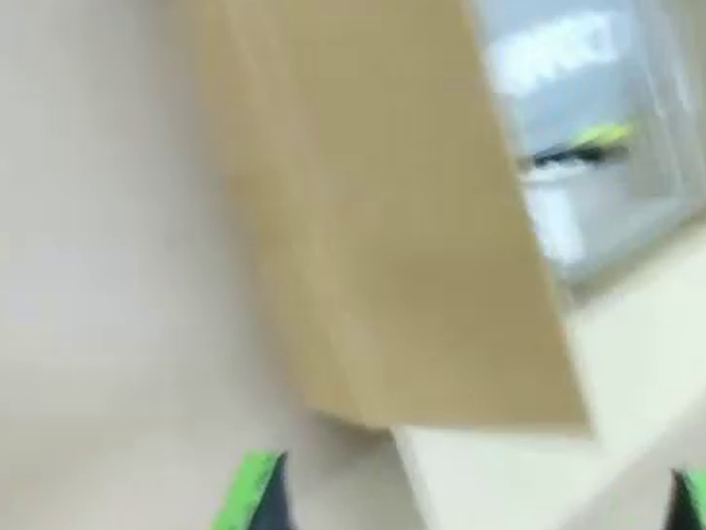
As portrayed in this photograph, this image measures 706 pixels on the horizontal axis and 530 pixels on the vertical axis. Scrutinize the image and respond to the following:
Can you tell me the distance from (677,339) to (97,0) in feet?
1.411

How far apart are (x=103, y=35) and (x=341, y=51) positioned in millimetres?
175

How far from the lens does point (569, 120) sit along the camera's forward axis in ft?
1.630

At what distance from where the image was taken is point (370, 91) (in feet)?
0.893

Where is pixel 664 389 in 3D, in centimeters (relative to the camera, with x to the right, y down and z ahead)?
(21.0, 8.4, 43.8)

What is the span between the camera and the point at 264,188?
366 millimetres

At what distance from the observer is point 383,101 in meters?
0.267

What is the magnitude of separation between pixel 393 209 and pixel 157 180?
0.550 feet

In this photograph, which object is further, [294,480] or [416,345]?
[294,480]

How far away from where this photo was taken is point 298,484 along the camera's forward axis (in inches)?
16.72

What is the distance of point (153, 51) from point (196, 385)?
19.5cm

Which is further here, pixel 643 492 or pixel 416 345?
pixel 643 492

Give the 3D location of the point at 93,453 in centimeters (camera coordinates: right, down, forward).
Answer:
(-14.7, 10.3, 36.7)

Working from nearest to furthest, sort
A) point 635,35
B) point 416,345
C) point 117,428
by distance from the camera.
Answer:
point 416,345 < point 117,428 < point 635,35

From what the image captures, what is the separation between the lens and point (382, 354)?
0.326 m

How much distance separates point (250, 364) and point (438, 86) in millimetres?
229

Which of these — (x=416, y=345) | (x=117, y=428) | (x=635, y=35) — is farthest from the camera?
(x=635, y=35)

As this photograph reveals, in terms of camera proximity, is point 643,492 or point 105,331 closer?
point 105,331

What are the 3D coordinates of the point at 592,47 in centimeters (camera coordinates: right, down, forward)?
(18.1, -17.1, 50.3)

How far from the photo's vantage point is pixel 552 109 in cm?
48.9

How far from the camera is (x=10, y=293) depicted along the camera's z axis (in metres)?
0.350

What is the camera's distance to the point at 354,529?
44.2 cm

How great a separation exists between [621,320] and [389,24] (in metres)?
0.255
